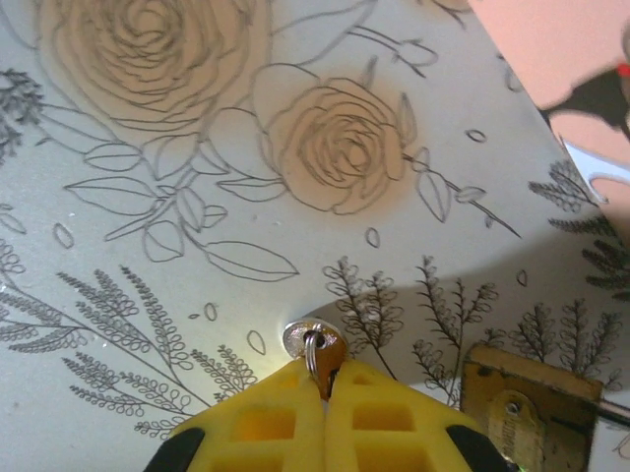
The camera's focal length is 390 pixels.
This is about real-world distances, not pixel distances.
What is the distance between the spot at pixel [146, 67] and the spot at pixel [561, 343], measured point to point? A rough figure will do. 11 cm
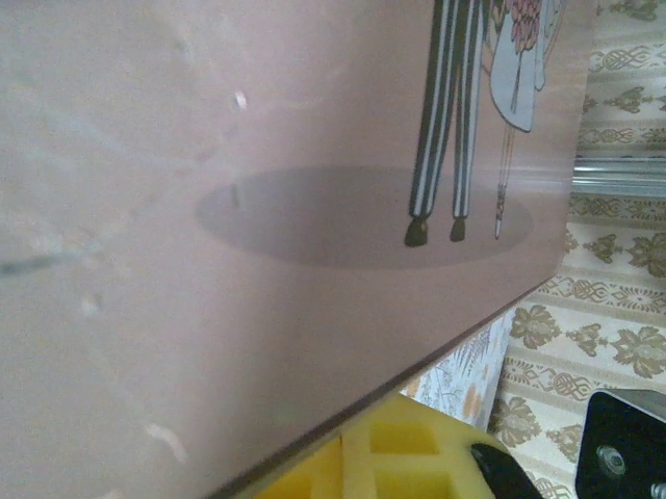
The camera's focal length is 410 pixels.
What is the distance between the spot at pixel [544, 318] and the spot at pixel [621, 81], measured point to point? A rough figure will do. 33 cm
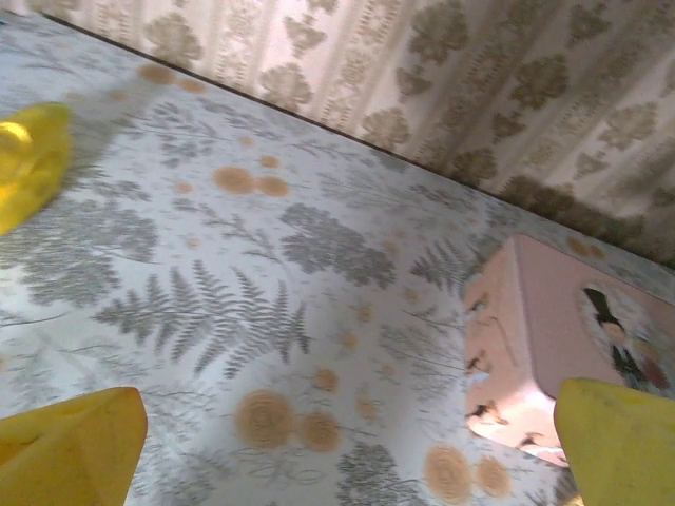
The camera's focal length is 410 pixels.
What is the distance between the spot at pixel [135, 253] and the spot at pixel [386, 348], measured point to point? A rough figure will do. 22 cm
